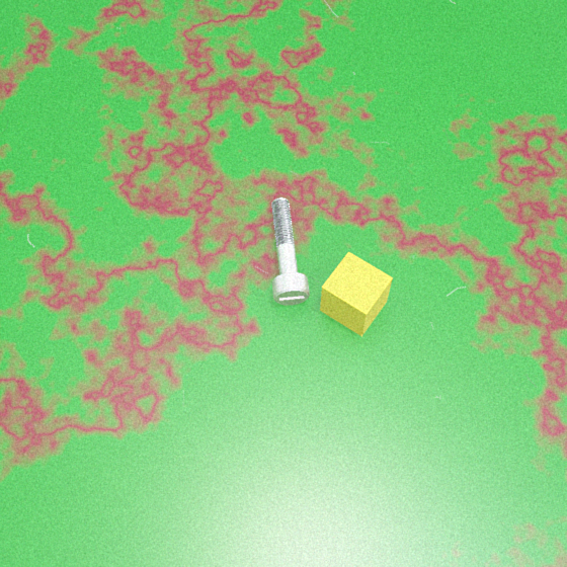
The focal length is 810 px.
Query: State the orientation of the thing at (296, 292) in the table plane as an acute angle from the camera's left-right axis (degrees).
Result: approximately 84 degrees
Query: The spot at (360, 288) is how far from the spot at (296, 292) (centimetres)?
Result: approximately 3.4 cm
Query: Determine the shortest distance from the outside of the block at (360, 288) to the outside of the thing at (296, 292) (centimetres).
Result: approximately 0.7 cm
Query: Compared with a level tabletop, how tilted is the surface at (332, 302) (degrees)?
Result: approximately 90 degrees
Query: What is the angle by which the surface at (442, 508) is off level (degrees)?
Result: approximately 0 degrees
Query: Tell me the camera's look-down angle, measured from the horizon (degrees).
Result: approximately 62 degrees
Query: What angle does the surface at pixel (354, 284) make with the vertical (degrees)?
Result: approximately 90 degrees
